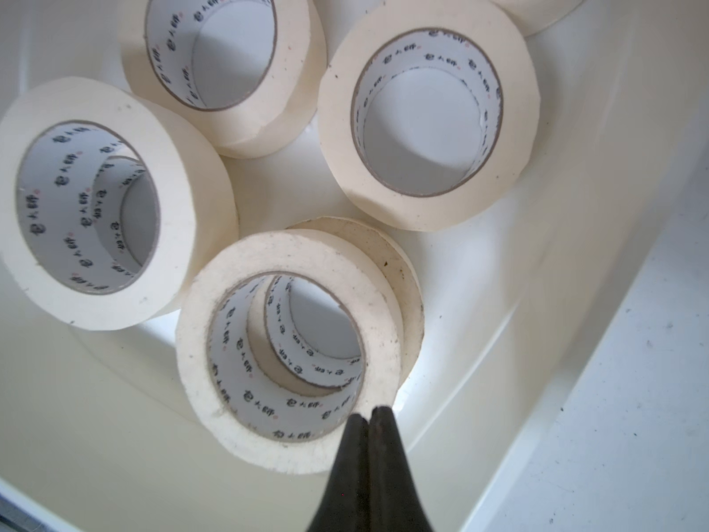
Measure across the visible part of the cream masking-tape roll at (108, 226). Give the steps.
True size ≈ 11.7 cm
Edge pixels: (22, 290), (174, 114)
Size in pixels = √((174 − 22)² + (290 − 114)²) = 233 px
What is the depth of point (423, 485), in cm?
17.3
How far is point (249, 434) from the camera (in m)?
0.148
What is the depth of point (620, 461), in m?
0.208
